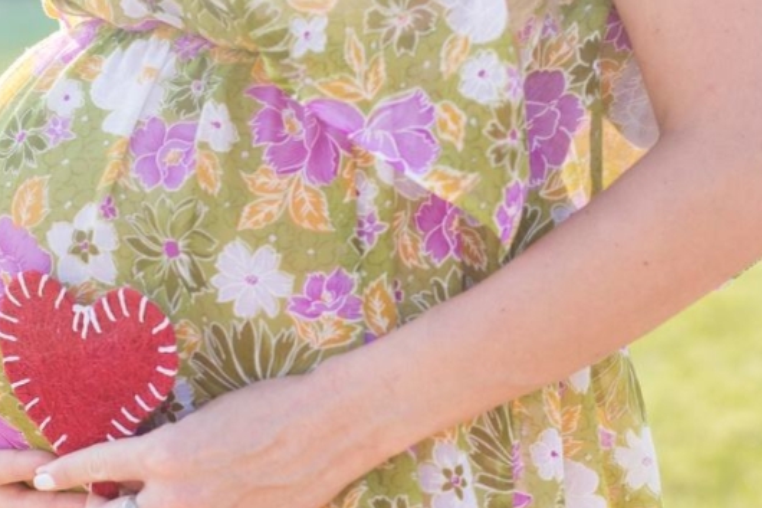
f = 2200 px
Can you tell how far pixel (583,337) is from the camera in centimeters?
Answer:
around 107 centimetres
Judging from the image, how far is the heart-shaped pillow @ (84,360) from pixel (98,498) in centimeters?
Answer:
around 7 centimetres
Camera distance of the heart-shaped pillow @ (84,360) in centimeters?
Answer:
around 114 centimetres
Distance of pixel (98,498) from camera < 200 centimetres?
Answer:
yes
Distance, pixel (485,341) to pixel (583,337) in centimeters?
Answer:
around 5 centimetres
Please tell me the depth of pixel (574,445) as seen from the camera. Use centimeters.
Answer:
around 120 centimetres
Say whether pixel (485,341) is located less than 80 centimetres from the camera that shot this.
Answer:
no
